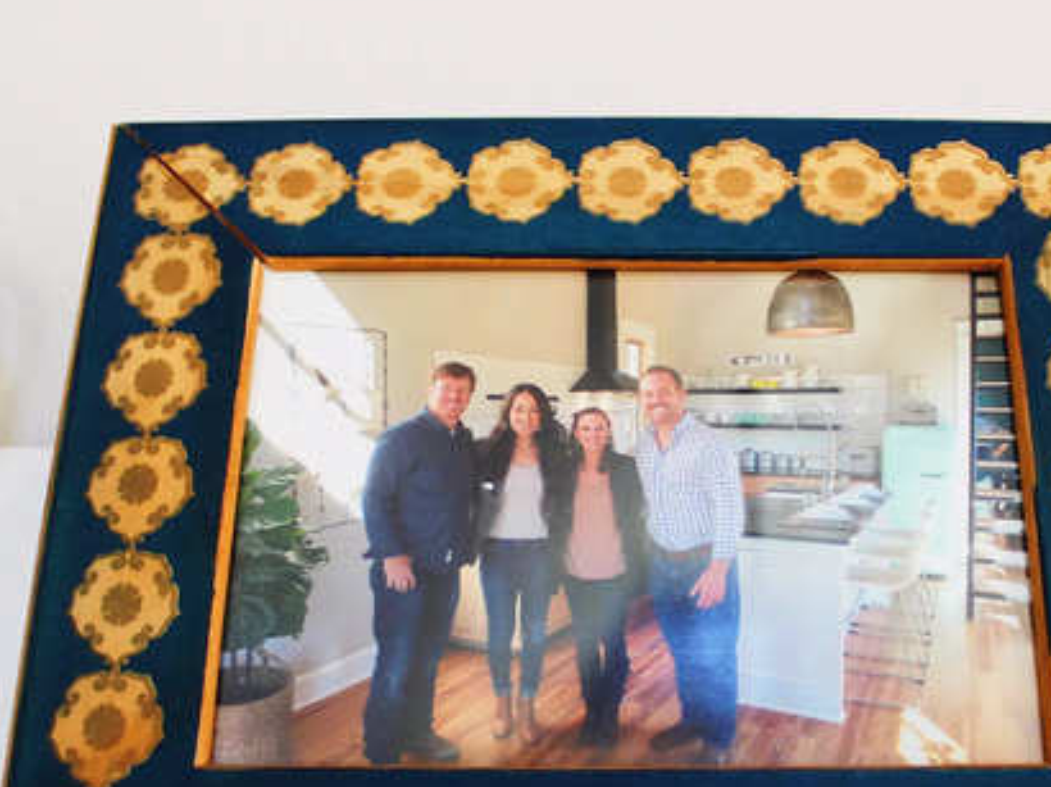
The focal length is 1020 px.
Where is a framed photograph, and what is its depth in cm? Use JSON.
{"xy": [626, 570], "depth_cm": 18.9}
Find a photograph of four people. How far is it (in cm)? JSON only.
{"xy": [621, 531], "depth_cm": 19.0}
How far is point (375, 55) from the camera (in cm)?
24.1
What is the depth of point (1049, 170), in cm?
19.8
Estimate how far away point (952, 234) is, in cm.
19.5
